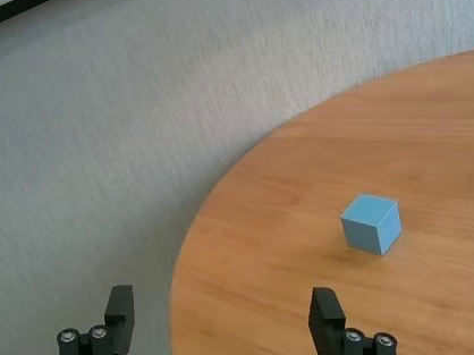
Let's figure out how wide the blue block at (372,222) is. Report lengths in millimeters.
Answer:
48mm
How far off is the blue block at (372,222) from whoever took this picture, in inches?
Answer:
12.7in
